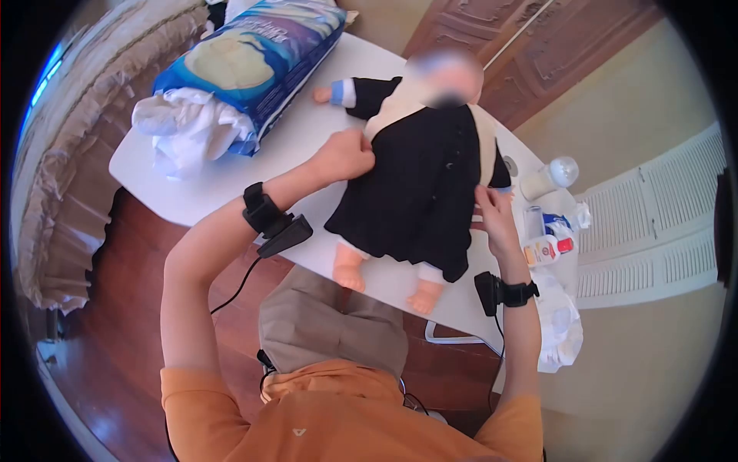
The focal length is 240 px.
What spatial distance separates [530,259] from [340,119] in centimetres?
48.2

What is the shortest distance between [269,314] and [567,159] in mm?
762

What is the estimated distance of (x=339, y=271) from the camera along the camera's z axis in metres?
0.301

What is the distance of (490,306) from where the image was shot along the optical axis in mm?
322

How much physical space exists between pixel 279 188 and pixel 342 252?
0.121 metres

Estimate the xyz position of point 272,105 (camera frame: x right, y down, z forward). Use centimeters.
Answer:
(-13.5, -16.7, 27.2)

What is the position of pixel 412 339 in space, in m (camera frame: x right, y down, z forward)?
(0.203, 0.544, 1.062)

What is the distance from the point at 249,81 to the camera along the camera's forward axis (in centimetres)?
21.8

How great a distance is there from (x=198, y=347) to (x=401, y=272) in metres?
0.279

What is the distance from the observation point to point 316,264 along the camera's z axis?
0.326 meters

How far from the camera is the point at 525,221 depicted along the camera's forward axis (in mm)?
478

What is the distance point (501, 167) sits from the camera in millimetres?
419

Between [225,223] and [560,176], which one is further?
[560,176]

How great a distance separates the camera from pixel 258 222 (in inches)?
9.09

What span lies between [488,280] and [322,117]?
1.275 ft

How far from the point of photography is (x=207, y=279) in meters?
0.201

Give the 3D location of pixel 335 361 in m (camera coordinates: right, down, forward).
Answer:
(-0.067, 0.250, 0.392)

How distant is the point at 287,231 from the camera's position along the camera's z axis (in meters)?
0.262

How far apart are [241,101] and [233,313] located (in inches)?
35.38
